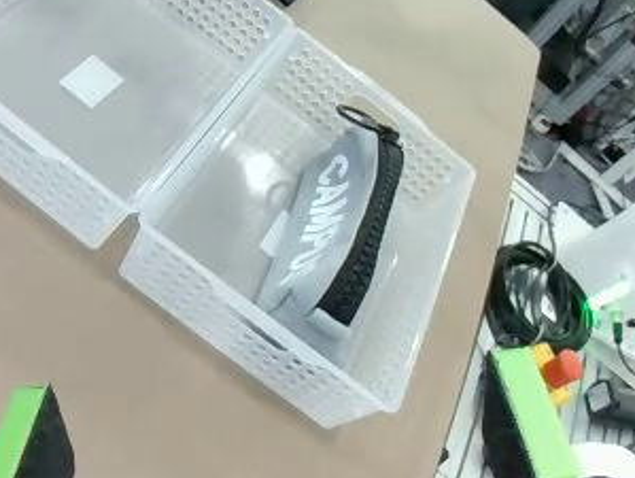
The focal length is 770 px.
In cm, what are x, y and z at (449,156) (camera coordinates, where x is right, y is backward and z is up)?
(12.1, -69.7, 7.4)

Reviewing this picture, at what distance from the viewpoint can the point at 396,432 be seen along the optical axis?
595mm

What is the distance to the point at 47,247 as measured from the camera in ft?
1.660

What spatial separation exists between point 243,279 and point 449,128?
37.2 cm

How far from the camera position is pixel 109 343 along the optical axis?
49.9cm

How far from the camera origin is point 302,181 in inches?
26.24

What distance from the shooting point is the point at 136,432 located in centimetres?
47.7

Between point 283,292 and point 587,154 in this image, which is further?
point 587,154

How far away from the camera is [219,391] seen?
0.527 meters

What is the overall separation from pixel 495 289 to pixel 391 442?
1.357 feet

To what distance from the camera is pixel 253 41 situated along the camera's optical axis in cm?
68.5

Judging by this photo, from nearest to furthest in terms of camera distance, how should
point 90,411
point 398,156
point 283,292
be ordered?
point 90,411
point 283,292
point 398,156

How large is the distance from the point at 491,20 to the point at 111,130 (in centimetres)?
68.2

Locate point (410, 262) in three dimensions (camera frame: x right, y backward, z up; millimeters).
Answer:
(80, -659, -20)

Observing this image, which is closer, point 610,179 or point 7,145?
point 7,145

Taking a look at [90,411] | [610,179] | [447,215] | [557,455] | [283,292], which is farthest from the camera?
[610,179]

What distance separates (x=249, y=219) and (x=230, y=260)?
0.045 meters

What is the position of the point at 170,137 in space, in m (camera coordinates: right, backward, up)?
(-0.119, -0.617, 0.083)

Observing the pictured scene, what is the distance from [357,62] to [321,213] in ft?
0.915

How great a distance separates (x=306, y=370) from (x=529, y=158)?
7.574 feet

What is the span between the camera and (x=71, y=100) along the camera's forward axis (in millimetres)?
578

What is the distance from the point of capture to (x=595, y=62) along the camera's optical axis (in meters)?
2.703

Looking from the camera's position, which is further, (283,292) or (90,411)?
(283,292)
